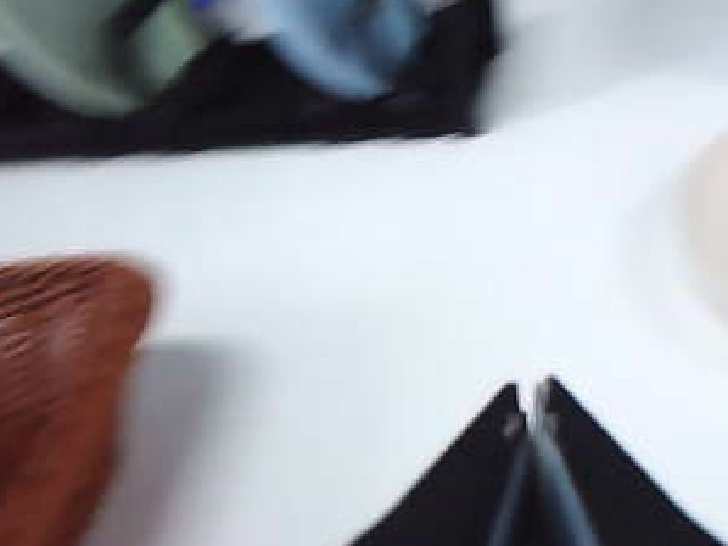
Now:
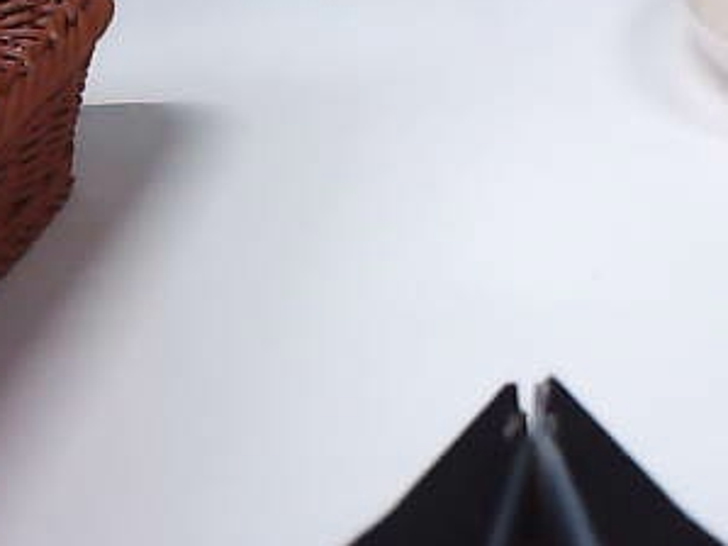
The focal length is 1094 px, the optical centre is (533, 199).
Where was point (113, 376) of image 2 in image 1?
out of view
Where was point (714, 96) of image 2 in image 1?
[714, 318]
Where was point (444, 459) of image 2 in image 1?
on the gripper
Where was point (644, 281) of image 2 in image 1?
hidden
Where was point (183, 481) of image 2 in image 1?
out of view
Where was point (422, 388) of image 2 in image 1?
out of view
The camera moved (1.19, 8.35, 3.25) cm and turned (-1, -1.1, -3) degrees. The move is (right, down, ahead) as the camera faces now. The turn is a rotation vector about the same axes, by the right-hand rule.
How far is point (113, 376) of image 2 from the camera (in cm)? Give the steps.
Match in image 1: out of view, so can't triangulate
Depth by eye: about 30.9 cm
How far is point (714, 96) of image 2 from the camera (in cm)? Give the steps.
Match in image 1: (714, 318)
Lens distortion: small
With the camera's turn undone = (714, 318) rotated by (1, 1.1, 3) degrees = (729, 309)
Parallax in y = 309 - 96 = 213 px
Pixels from centre = 309 - 199 = 110 px
Depth = (focal length * move down - pixels from centre * move ahead) / parallax = (1094 * 8.35 - 110 * 3.25) / 213 = (9134.9 - 357.5) / 213 = 8777.4 / 213 = 41.2 cm
